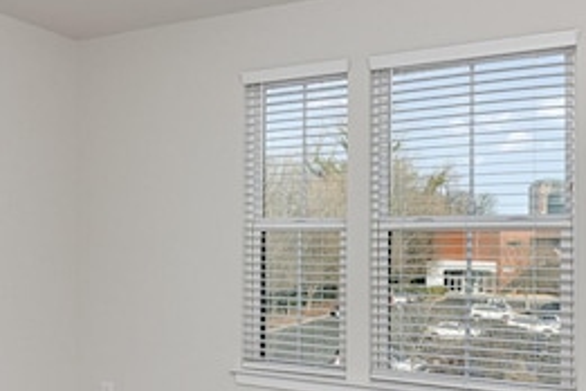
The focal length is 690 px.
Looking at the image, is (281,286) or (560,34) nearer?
(560,34)

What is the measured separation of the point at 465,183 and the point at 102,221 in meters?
2.18

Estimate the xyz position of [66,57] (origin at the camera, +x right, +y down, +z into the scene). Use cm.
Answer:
(-137, -82, 425)

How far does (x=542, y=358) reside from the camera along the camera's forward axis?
2.98 metres

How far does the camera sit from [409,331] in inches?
130

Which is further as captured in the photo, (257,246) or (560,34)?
(257,246)

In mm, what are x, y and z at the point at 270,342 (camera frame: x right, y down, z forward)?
(-120, 799, 3645)

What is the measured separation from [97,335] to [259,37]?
200 centimetres

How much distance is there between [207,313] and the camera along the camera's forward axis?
378cm

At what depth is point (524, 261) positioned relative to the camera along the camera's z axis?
3.05 meters

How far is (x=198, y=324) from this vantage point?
150 inches

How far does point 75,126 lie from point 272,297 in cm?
168

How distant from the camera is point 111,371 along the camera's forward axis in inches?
159

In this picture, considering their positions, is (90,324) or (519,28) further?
(90,324)

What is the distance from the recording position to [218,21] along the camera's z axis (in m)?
3.87

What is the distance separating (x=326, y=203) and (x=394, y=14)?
3.18 feet

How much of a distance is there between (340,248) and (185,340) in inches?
41.9

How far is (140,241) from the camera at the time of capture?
402 centimetres

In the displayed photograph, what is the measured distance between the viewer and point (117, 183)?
412 cm

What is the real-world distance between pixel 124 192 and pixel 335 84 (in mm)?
1428

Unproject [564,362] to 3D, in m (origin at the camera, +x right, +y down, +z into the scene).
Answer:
(1.17, 0.73, 2.92)
